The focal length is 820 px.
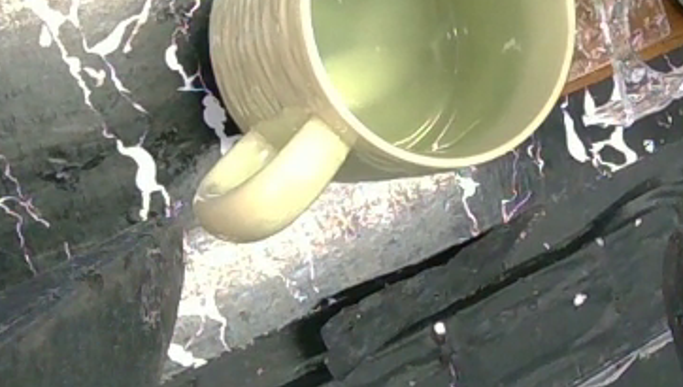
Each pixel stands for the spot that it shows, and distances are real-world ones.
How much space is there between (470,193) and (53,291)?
0.277 meters

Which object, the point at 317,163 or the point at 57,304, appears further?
the point at 317,163

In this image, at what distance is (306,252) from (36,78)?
0.122 m

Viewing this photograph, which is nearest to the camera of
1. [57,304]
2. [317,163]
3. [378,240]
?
[57,304]

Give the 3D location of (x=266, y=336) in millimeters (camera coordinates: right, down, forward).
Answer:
(-29, 58, 342)

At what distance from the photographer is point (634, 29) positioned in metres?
0.278

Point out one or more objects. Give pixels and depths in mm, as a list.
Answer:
- green mug [400, 40]: 309 mm

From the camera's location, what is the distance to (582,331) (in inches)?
15.65

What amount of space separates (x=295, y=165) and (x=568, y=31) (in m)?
0.096

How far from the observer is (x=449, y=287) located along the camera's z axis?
37.0 centimetres

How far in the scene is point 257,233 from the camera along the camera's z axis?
234 mm

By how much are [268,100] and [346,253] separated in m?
0.111

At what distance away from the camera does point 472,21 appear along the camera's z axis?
291 millimetres

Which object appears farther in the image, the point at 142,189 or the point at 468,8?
the point at 142,189

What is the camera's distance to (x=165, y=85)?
0.319m

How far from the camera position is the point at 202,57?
12.75 inches

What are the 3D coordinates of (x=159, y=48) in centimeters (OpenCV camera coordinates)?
(-6.8, -5.6, 31.8)

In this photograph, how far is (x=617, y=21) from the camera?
266 millimetres
